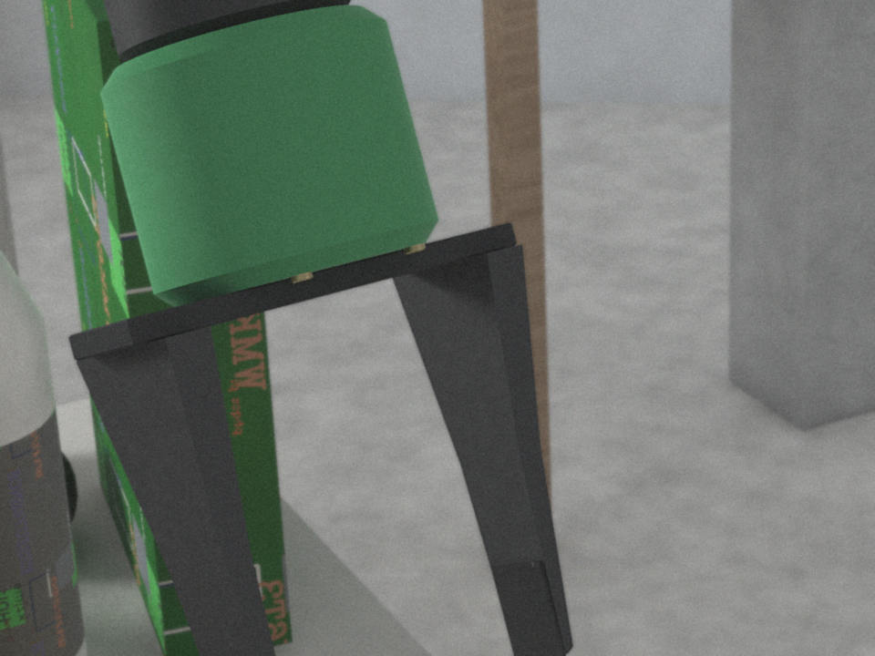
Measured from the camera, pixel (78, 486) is 119.9 cm away.
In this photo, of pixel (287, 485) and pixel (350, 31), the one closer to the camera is pixel (350, 31).
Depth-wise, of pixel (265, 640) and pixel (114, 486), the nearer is pixel (265, 640).
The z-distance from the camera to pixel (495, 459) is 56.8 cm.
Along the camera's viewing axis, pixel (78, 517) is 117.0 cm out.
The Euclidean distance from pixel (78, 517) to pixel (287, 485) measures 158.0 cm.
